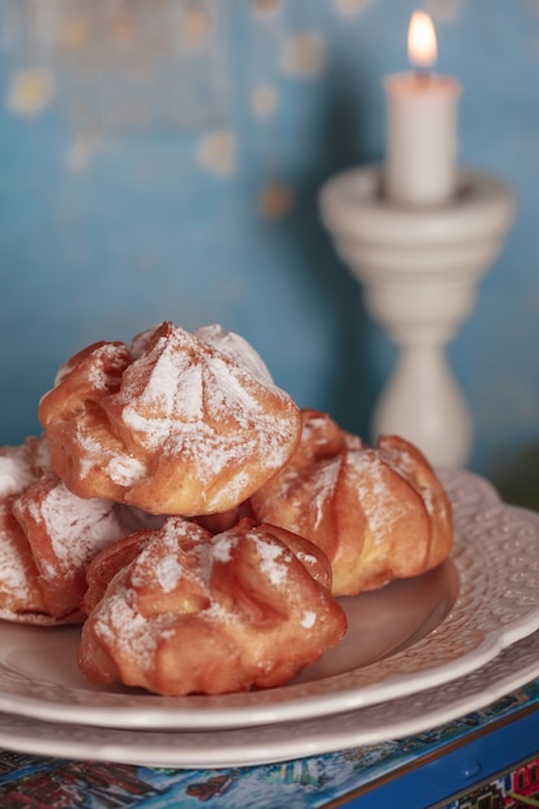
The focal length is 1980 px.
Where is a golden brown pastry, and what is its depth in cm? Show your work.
Pixel: (208, 610)
Edge pixels: (84, 626), (332, 597)
Size in the image = √((332 - 84)² + (626 - 597)²) = 250 px
Actual size ≈ 7.7 cm
Distance from the camera = focal length · actual size / size in the image = 1980 · 7.7 / 250 = 61.0 cm
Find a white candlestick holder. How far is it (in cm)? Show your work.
Pixel: (420, 292)
Edge pixels: (379, 168), (436, 465)
Size in the image = √((436 - 379)² + (465 - 168)²) = 302 px
Actual size ≈ 13.7 cm
Distance from the camera = focal length · actual size / size in the image = 1980 · 13.7 / 302 = 89.8 cm
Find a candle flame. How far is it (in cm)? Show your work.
Pixel: (422, 40)
Edge pixels: (419, 12), (424, 66)
Size in the image = √((424 - 419)² + (66 - 12)²) = 54 px
Actual size ≈ 2.4 cm
Distance from the camera = focal length · actual size / size in the image = 1980 · 2.4 / 54 = 88.0 cm
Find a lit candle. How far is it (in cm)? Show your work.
Pixel: (420, 126)
Edge pixels: (418, 206), (423, 12)
Size in the image = √((423 - 418)² + (206 - 12)²) = 194 px
Actual size ≈ 8.7 cm
Distance from the camera = focal length · actual size / size in the image = 1980 · 8.7 / 194 = 88.8 cm
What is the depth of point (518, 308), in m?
1.036
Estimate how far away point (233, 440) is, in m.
0.635
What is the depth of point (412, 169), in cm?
89.4
